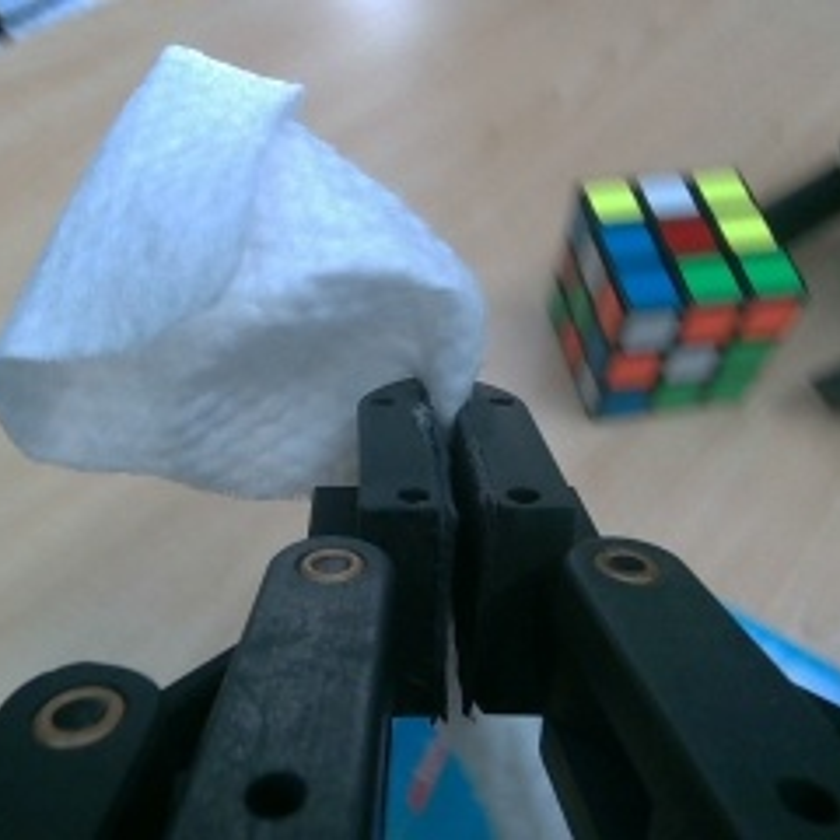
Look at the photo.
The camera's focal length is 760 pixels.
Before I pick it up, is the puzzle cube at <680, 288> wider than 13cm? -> No
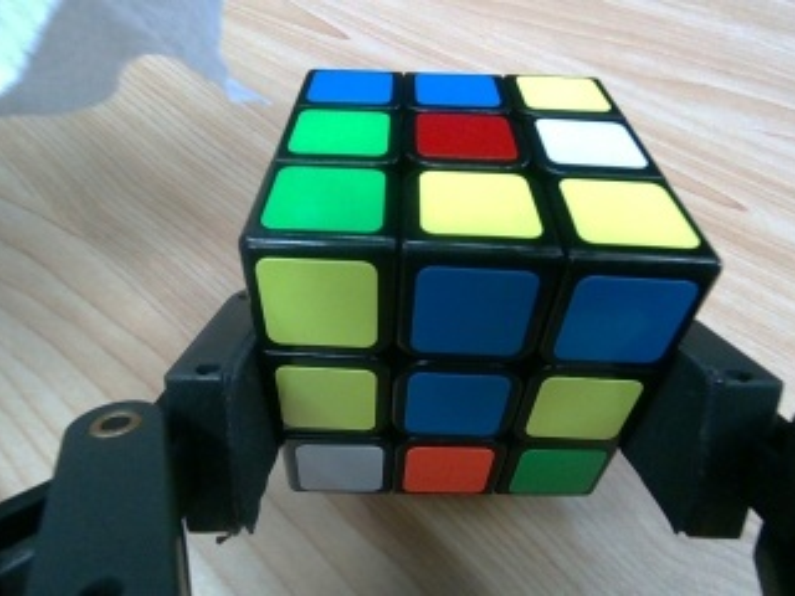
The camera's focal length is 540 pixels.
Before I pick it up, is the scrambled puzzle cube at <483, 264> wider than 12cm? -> No
